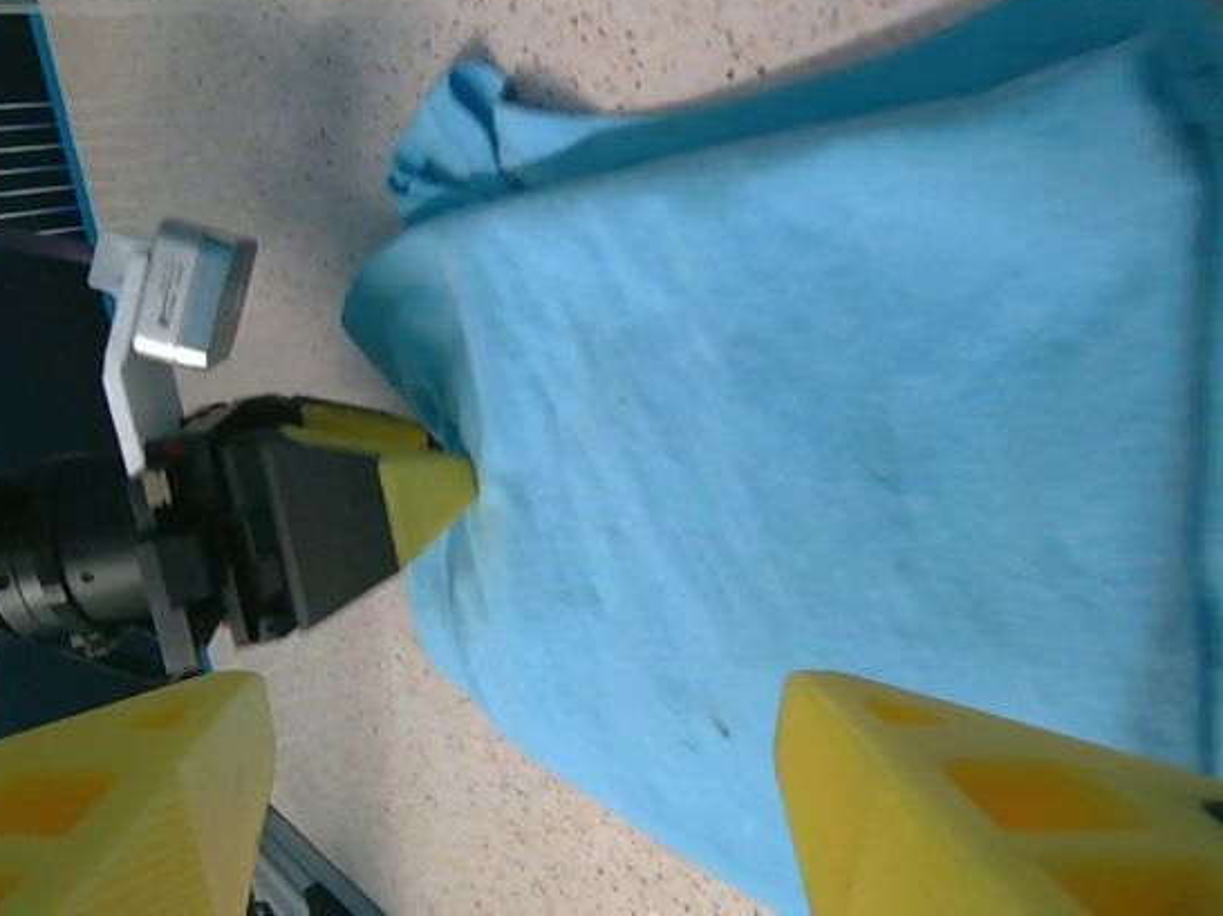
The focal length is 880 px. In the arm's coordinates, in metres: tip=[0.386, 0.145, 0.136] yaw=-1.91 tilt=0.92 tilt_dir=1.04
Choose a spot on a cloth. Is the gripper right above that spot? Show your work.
Cloth: at (816, 372)
Where the gripper would land: (1006, 457)
Offset right in the image ≈ -0.040 m
Offset up in the image ≈ 0.007 m
Image right, in the arm's axes = (cos(yaw), sin(yaw)) = (cos(-1.91), sin(-1.91)) = (-0.333, -0.943)
Image up, in the arm's axes = (-sin(yaw), cos(yaw)) = (0.943, -0.333)
Move = offset right · image right + offset up · image up = -0.040 · (-0.333, -0.943) + 0.007 · (0.943, -0.333) = (0.020, 0.035) m
Target = tip + move = (0.386, 0.145) + (0.020, 0.035) = (0.406, 0.180) m
Distance to move = √(0.020² + 0.035²) = 0.040 m
Lined up (within 0.02 m)? 0.040 ≥ 0.02, so no
